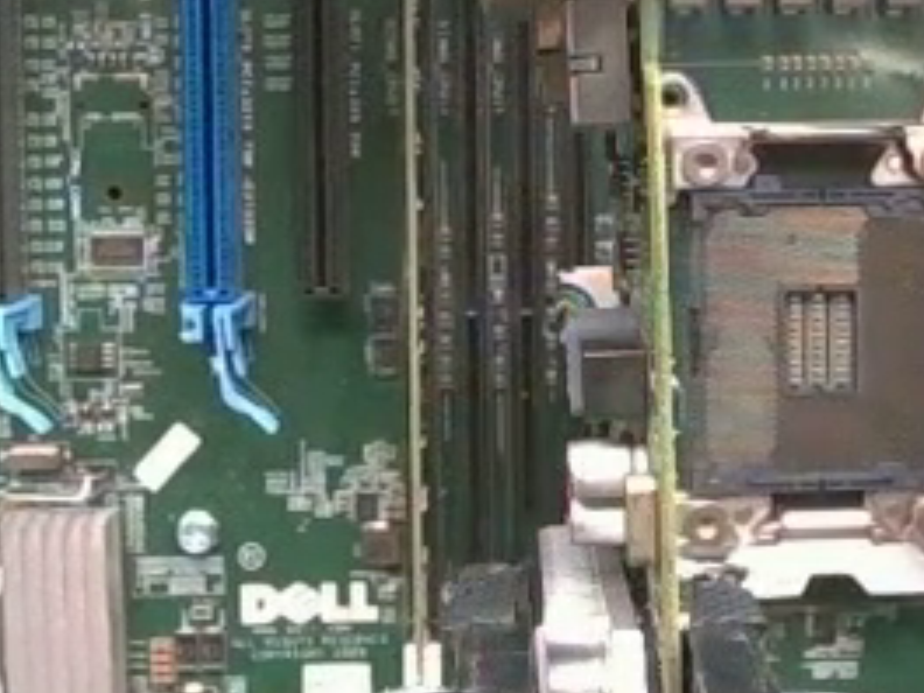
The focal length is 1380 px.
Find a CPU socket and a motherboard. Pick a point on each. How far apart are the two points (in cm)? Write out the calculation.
CPU socket: pixel (810, 323), depth ≈ 27.0 cm
Motherboard: pixel (110, 393), depth ≈ 26.4 cm
Difference in the image plane ≈ 13.6 cm
Depth difference = 27.0 - 26.4 = 0.6 cm
Total distance = sqrt(difference in the image plane^2 + depth difference^2) = sqrt(13.6^2 + 0.6^2) = 13.6 cm
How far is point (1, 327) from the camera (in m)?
0.249
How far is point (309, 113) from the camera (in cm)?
25.7
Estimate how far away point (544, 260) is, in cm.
26.4
